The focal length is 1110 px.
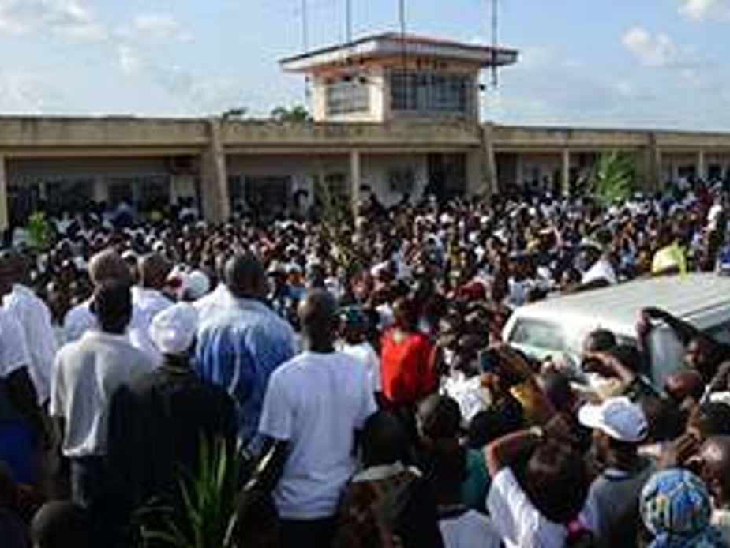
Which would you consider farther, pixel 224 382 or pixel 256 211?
pixel 256 211

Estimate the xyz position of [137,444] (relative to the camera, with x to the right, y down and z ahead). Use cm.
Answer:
(-83, 62, 407)

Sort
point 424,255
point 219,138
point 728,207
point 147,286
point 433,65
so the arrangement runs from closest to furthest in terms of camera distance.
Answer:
point 147,286, point 424,255, point 728,207, point 219,138, point 433,65

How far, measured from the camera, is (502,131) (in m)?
31.9

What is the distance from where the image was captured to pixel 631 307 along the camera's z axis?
6.15 meters

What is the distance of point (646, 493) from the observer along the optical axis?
10.2 feet

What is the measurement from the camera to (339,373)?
4.04m

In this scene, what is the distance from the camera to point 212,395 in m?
4.03

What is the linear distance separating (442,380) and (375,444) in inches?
78.5

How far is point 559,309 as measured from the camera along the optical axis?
20.7 feet

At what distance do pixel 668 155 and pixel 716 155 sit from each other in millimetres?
5234

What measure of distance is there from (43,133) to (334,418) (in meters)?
17.4

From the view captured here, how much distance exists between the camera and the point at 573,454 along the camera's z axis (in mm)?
3579

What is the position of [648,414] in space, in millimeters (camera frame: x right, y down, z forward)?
(1067, 531, 4164)

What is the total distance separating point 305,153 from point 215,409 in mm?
23434

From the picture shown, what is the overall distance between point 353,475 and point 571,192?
2630 cm

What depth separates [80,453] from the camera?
14.6ft

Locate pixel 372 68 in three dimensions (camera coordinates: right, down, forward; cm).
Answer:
(24, -704, 3810)

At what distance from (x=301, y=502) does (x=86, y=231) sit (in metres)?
14.2

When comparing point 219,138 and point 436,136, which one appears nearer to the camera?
point 219,138

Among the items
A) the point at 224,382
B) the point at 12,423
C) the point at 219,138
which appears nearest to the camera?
the point at 224,382

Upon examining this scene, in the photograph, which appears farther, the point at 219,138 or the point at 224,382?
the point at 219,138

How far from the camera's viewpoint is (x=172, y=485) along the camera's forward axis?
4.06 metres
